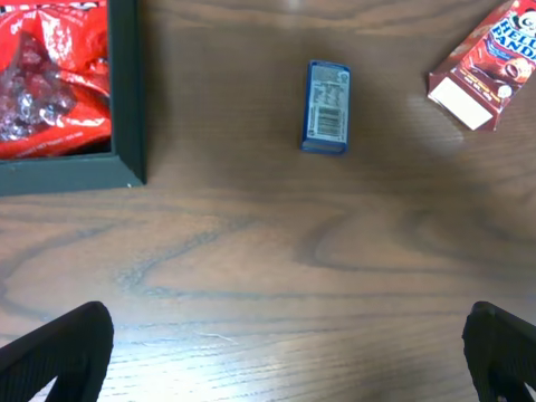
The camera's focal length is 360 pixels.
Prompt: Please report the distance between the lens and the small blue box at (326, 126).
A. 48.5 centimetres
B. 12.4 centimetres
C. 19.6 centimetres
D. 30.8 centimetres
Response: D

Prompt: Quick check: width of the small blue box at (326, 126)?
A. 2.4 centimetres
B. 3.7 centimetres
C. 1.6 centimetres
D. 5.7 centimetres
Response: B

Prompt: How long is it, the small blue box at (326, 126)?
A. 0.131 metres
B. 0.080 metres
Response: B

